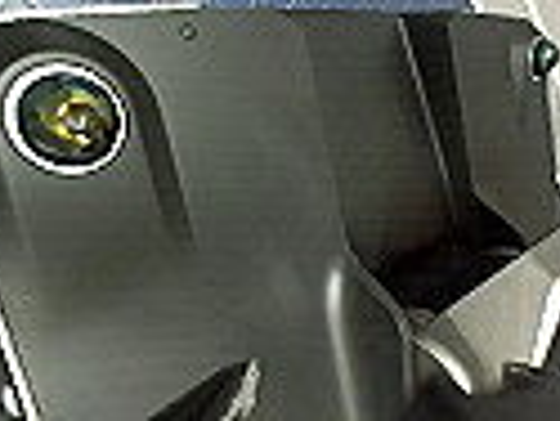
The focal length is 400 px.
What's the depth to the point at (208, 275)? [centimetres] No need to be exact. 25
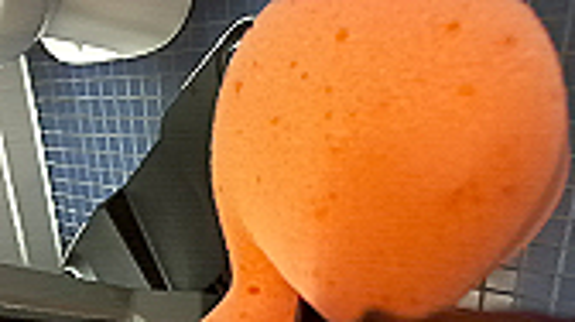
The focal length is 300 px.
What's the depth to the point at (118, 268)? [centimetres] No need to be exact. 51
